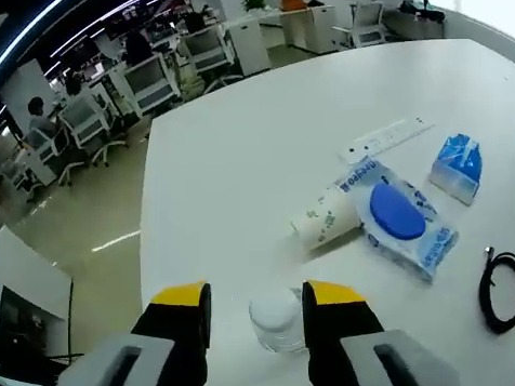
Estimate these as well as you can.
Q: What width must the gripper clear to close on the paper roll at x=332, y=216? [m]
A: 0.057 m.
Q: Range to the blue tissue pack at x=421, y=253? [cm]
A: 24.1 cm.
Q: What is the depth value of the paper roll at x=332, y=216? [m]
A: 0.292 m.
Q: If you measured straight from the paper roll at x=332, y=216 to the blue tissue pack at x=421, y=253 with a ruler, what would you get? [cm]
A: 13.9 cm.
